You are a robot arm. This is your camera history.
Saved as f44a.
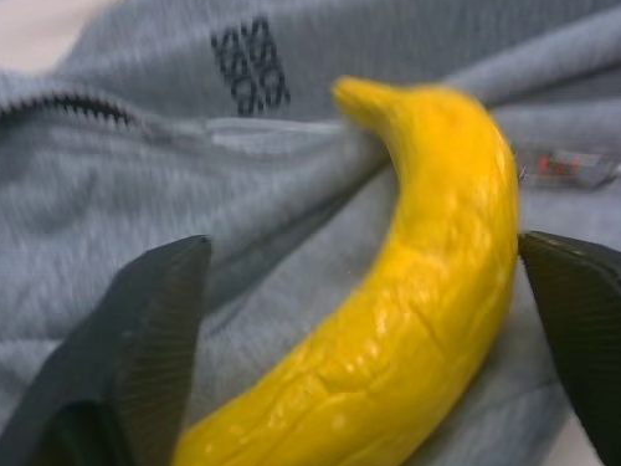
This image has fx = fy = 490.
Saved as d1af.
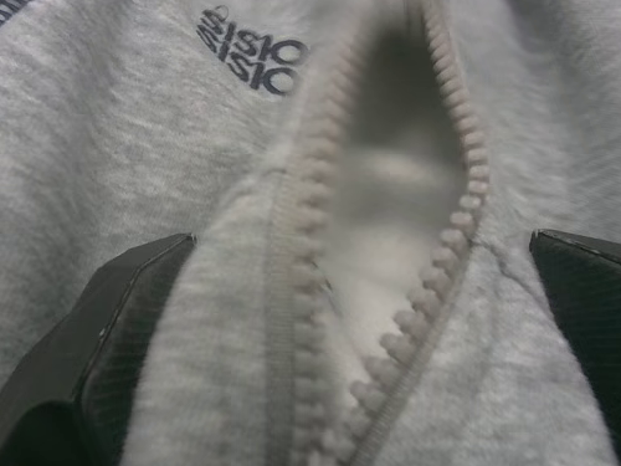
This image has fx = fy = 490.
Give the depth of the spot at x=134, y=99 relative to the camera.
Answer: about 105 mm
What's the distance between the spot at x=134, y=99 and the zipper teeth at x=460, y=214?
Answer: about 72 mm
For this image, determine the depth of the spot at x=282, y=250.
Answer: about 69 mm
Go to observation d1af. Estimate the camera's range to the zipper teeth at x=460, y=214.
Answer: about 82 mm
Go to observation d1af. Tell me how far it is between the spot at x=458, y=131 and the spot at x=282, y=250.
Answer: about 43 mm
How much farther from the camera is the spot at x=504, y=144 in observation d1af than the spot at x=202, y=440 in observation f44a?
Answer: 29 mm
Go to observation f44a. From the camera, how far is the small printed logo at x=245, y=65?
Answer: about 168 mm
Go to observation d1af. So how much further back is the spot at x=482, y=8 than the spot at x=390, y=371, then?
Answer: about 59 mm
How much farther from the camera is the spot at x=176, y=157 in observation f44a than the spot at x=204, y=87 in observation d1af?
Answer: 47 mm
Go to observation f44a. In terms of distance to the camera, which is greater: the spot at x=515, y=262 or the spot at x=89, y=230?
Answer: the spot at x=89, y=230
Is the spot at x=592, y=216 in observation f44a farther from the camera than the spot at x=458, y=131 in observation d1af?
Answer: yes
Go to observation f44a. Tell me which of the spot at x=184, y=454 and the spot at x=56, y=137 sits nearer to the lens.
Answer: the spot at x=184, y=454
